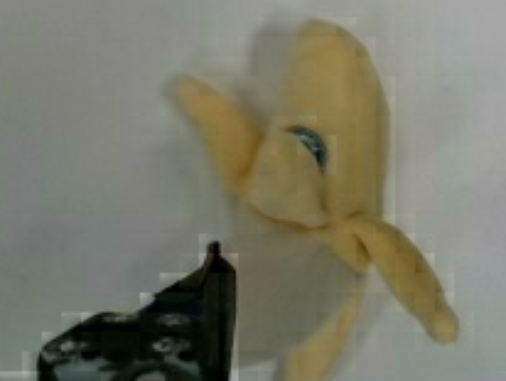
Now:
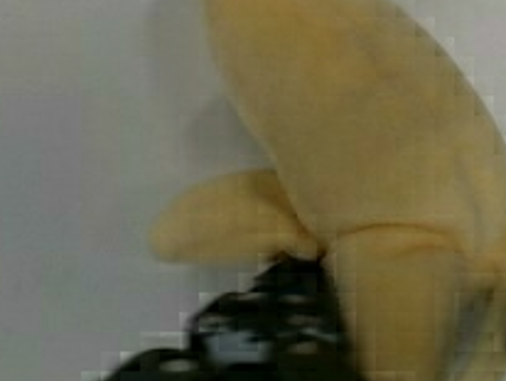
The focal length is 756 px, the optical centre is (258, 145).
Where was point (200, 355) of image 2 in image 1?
on the gripper
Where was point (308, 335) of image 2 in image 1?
on the gripper
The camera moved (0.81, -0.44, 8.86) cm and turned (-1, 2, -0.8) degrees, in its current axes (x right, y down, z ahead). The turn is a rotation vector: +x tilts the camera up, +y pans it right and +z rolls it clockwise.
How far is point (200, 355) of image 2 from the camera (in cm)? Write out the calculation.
Match in image 1: it moves with the camera, so can't triangulate
Depth ≈ 11.1 cm
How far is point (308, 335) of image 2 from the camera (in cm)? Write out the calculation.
Match in image 1: it moves with the camera, so can't triangulate
Depth ≈ 11.6 cm
